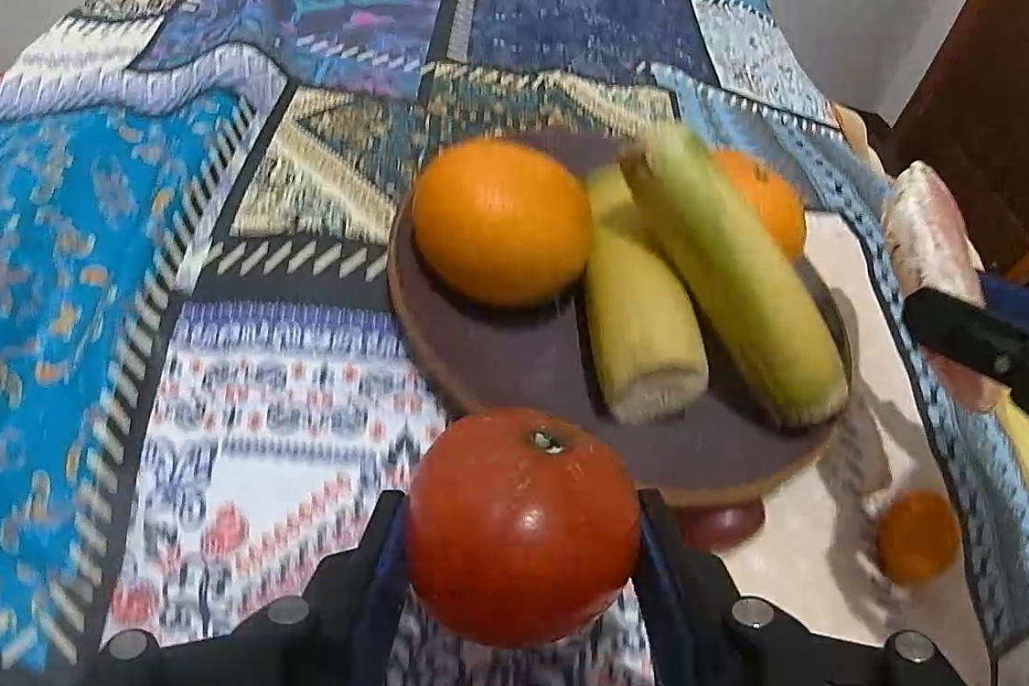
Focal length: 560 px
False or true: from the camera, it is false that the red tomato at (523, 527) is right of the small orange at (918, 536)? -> True.
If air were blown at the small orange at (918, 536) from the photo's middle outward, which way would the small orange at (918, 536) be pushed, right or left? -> Right.
